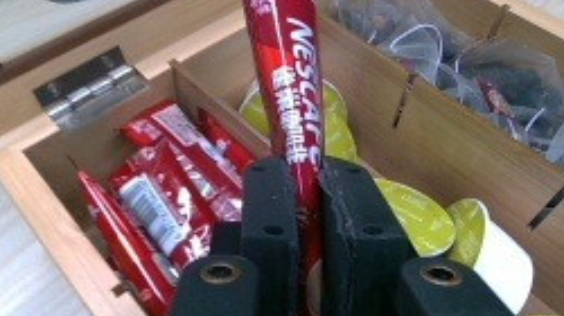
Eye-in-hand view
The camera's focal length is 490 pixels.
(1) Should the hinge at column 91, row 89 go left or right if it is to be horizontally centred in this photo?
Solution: right
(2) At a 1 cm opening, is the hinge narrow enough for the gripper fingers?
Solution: no
